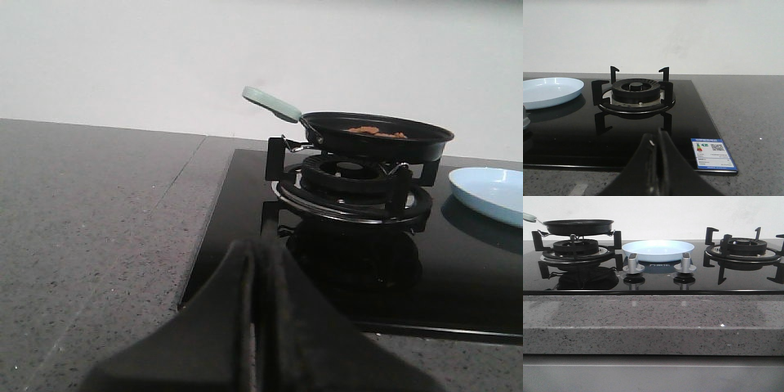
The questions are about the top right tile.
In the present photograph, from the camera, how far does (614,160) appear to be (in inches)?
10.12

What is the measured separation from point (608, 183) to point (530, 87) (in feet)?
1.299

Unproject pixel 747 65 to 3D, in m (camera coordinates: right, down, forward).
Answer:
(0.328, -0.097, 0.697)

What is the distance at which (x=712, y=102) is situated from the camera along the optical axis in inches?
18.15

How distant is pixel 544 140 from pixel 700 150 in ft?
0.738

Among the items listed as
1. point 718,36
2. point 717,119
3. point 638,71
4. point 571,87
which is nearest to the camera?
point 717,119

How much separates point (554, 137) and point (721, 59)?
578 mm

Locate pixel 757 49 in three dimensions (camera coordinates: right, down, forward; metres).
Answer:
(0.351, -0.145, 0.675)

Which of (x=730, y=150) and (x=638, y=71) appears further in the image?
(x=638, y=71)

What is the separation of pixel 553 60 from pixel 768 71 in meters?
0.766

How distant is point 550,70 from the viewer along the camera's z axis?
0.760 meters

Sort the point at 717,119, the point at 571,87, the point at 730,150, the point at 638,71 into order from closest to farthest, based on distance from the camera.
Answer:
1. the point at 730,150
2. the point at 717,119
3. the point at 571,87
4. the point at 638,71

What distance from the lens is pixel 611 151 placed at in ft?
0.896

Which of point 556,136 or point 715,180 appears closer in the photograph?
point 715,180

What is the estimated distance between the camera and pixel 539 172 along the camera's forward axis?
0.241 m

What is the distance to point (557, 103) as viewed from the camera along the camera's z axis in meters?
0.410

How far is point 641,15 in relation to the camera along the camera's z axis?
66.5 centimetres

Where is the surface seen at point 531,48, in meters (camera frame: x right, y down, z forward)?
(-0.437, -0.164, 0.735)

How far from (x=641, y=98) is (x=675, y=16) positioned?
1.218 feet

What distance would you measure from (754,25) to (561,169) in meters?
0.667

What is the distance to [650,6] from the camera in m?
0.653

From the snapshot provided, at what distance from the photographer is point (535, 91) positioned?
19.38 inches

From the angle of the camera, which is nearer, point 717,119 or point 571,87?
point 717,119
